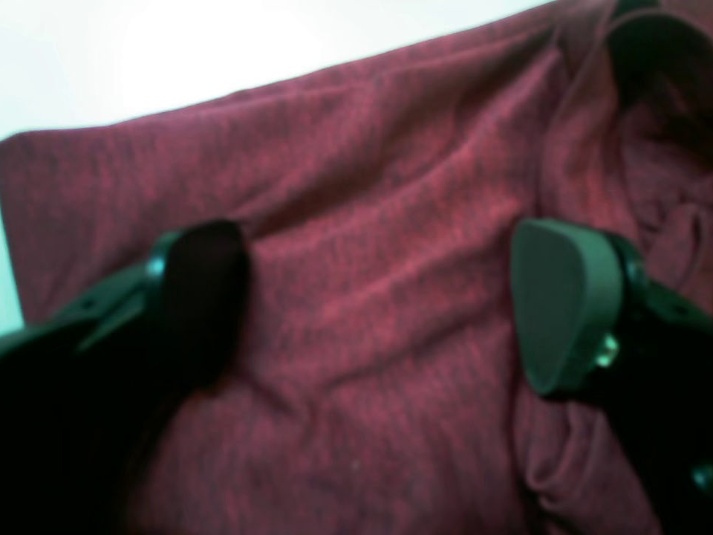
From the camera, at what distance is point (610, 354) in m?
0.070

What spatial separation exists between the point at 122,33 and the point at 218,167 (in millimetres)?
64

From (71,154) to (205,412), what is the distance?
0.074 meters

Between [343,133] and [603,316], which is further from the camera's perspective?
[343,133]

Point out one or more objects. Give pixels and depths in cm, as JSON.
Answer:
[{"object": "shirt", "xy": [380, 185], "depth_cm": 10.7}]

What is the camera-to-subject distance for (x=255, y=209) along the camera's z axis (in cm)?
10.4

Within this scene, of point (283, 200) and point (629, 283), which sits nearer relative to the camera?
point (629, 283)

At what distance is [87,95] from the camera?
0.124 m

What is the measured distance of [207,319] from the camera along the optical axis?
0.089 metres

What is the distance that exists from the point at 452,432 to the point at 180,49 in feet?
0.443

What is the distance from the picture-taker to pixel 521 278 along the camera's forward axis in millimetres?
92

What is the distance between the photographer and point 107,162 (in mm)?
104

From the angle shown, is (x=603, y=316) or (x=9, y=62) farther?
(x=9, y=62)

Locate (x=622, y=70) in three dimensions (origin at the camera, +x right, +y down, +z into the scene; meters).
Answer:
(0.075, -0.055, 0.109)

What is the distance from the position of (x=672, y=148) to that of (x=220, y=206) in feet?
0.413

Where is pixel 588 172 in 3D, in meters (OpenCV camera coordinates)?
(0.062, -0.026, 0.105)

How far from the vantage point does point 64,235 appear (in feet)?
0.337

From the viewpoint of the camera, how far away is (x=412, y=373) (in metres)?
0.097
